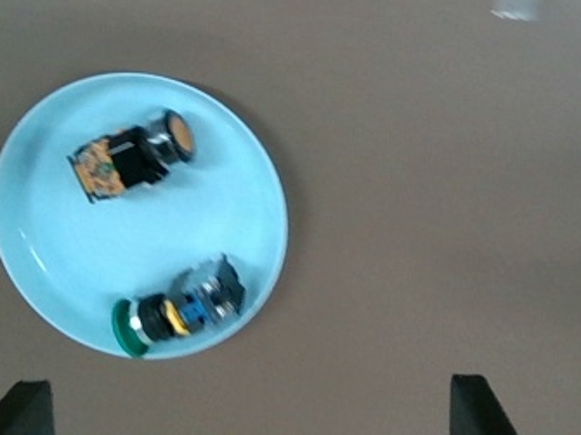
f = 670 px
Input: left or right: which way does the pale blue plate near (47,233) go to reach the green-capped switch near (179,312)?
Output: Right
Input: Is the orange switch near (130,156) situated farther than 20 inches from the tips of the gripper's fingers, straight-line? Return a boolean.
Output: False
Input: Within the camera frame, is the orange switch near (130,156) situated up or down from the pale blue plate near (47,233)?
Output: Up
